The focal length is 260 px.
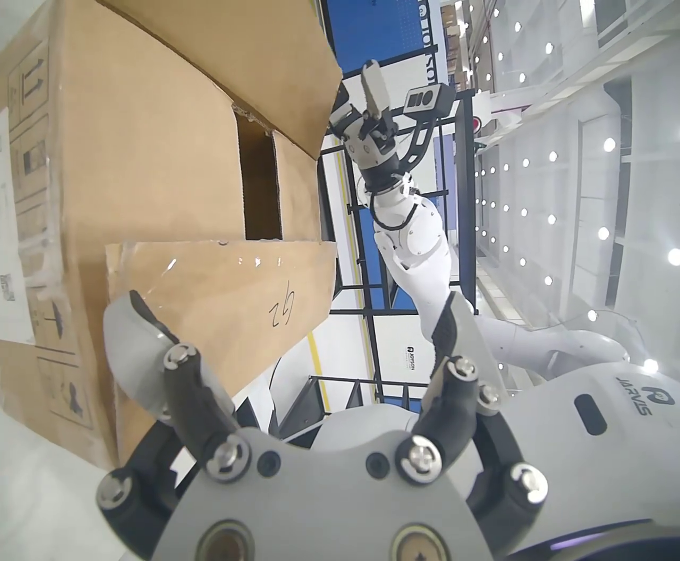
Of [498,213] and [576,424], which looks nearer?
[576,424]

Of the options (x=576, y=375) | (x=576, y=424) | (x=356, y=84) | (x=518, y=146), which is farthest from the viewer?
(x=518, y=146)

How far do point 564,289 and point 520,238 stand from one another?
114.9 cm

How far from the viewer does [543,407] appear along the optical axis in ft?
1.157

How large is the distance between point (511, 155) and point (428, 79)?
3.022 metres

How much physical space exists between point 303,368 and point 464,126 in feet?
5.745

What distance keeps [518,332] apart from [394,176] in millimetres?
444

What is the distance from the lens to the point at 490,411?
76 mm

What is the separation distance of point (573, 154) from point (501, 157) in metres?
1.194

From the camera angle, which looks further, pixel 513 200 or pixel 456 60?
pixel 513 200

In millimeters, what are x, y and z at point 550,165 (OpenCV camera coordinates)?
(3656, -1945, 3894)

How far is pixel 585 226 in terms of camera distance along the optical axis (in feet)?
11.950

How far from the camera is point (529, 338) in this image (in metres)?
0.515

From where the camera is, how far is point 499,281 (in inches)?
193.77

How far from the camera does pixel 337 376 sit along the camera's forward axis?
8.216 ft

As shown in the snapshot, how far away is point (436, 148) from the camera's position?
8.827 ft

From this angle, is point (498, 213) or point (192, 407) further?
point (498, 213)

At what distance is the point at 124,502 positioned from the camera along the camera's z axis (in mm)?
59

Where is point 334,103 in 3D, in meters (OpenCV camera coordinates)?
(0.014, -0.255, 0.349)

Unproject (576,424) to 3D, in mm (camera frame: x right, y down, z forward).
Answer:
(324, 179, 300)

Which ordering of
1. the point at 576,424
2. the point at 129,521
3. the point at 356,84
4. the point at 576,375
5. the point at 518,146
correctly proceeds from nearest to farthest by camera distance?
the point at 129,521 < the point at 576,424 < the point at 576,375 < the point at 356,84 < the point at 518,146

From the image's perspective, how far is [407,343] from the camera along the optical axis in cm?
330.2

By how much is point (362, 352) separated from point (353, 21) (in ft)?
11.966
